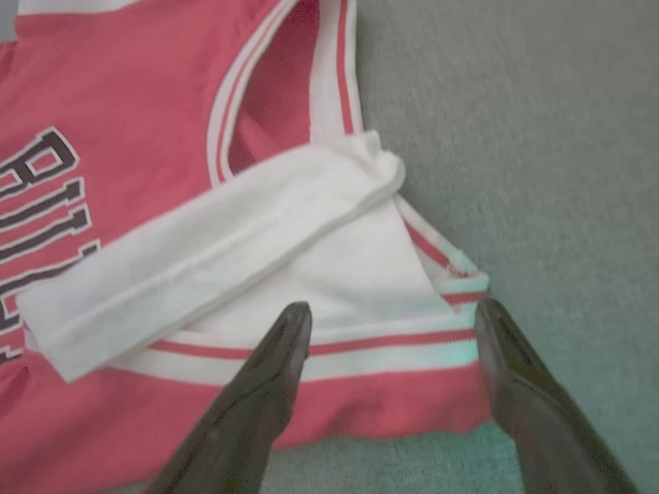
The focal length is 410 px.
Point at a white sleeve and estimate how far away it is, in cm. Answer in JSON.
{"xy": [212, 256], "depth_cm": 14.0}
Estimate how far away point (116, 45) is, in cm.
20.6
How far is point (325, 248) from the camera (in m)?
0.137
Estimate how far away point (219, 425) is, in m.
0.070
